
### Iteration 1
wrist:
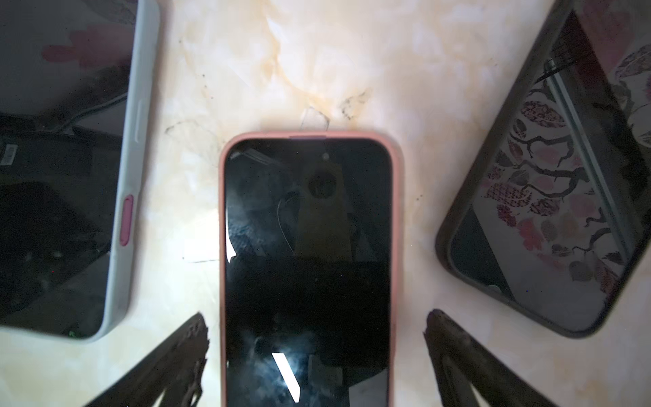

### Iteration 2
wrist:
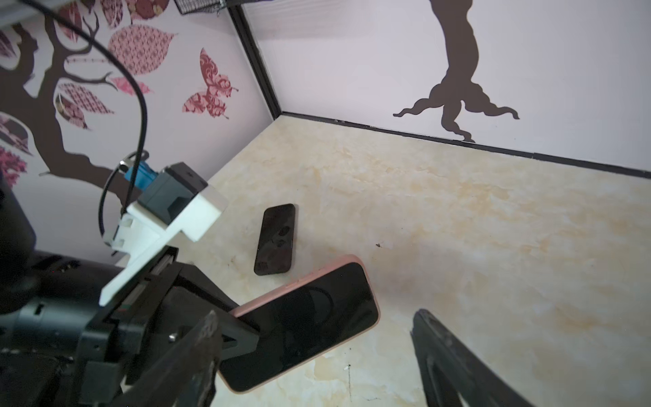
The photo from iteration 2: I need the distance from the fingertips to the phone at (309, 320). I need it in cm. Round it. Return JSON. {"result_cm": 12}
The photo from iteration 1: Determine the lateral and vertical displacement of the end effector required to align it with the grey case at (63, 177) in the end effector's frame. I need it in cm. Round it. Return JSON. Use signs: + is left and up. {"left_cm": 11, "up_cm": 5}
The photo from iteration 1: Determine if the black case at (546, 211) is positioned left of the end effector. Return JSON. {"result": false}
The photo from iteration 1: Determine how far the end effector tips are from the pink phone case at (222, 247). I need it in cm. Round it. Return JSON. {"result_cm": 5}
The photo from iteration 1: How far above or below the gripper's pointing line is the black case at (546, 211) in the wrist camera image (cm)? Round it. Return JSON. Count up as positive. {"up_cm": 4}
